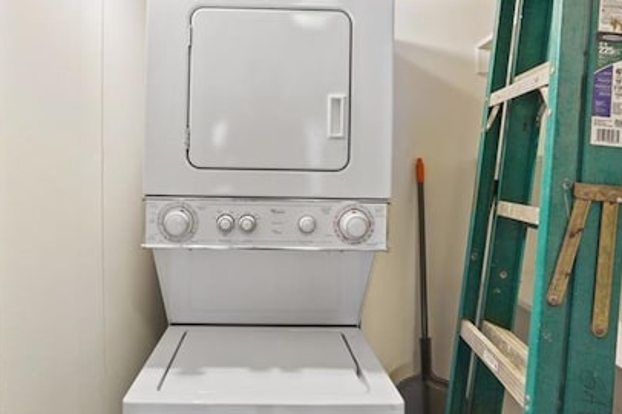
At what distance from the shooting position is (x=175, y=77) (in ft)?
4.84

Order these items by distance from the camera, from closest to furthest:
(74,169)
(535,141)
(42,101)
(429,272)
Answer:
(42,101), (74,169), (535,141), (429,272)

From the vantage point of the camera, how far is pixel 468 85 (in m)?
2.09

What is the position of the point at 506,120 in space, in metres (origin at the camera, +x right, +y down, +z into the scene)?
(0.58, -0.26, 1.48)

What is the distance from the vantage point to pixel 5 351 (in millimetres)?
857

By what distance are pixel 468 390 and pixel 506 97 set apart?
91 centimetres

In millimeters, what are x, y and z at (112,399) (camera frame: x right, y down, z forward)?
(-611, 584, 1501)

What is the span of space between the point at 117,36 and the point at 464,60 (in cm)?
142

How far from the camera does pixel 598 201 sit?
3.65ft

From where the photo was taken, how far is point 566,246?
1116 millimetres

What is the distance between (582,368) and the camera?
114 cm

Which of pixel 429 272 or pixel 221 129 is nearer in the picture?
pixel 221 129

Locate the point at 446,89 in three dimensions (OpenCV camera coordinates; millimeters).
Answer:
(578, -509, 2096)

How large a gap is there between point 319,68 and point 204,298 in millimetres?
863

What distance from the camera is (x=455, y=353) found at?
5.39 feet

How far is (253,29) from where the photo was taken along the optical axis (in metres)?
1.48

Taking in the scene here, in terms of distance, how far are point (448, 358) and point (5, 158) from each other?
192cm

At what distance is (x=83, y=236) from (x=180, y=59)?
0.62m

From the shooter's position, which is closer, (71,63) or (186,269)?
(71,63)

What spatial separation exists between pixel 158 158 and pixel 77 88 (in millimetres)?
375

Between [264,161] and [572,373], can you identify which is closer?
[572,373]

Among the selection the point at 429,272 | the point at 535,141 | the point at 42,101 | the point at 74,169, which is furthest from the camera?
the point at 429,272

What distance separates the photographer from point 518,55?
4.69 ft
